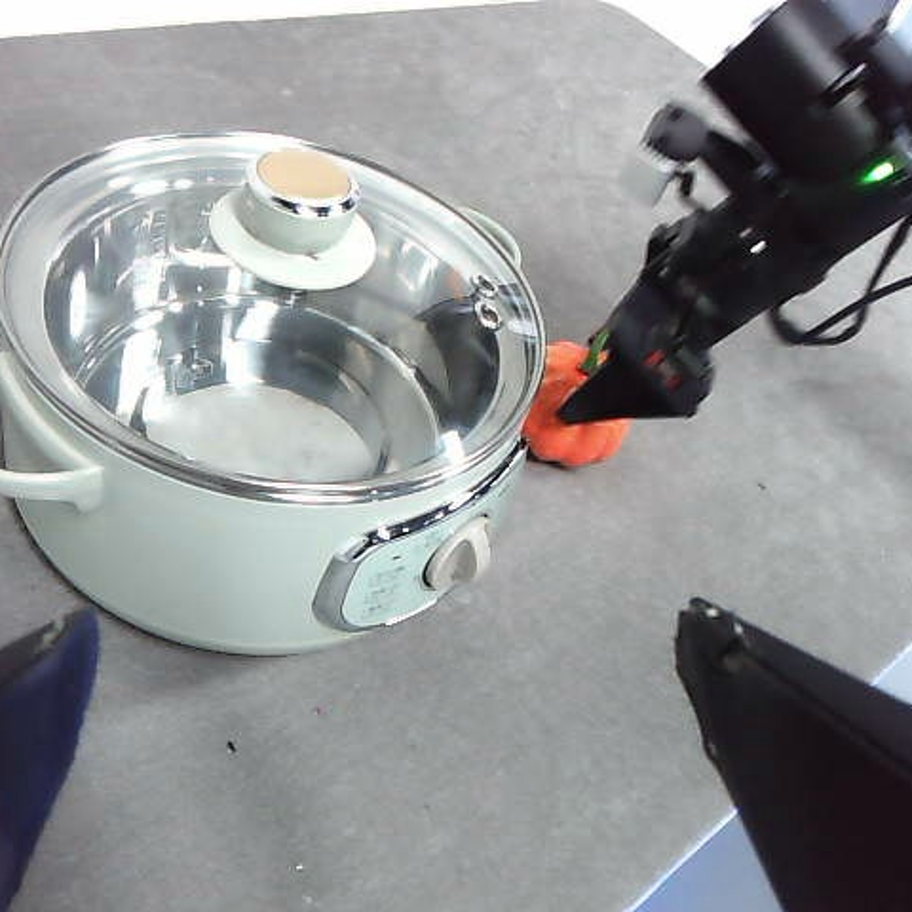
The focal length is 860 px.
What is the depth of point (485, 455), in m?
0.360
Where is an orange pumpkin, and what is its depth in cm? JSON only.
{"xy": [570, 445], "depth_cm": 52.1}
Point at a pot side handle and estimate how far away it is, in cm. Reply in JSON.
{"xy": [76, 485], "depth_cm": 32.1}
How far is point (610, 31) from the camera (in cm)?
107.7
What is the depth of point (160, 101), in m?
0.731
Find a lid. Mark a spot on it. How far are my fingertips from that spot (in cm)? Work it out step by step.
Where the fingertips would meet: at (391, 631), depth ≈ 13.3 cm
Lid: at (173, 308), depth ≈ 46.2 cm
Forward = object depth − fingertip depth = 46.2 − 13.3 = 32.9 cm
Right of the fingertips ≈ -11.7 cm
Down from the fingertips ≈ -10.6 cm
Distance = √(forward² + right² + down²) = √(32.9² + (-11.7)² + (-10.6)²) = 36.5 cm
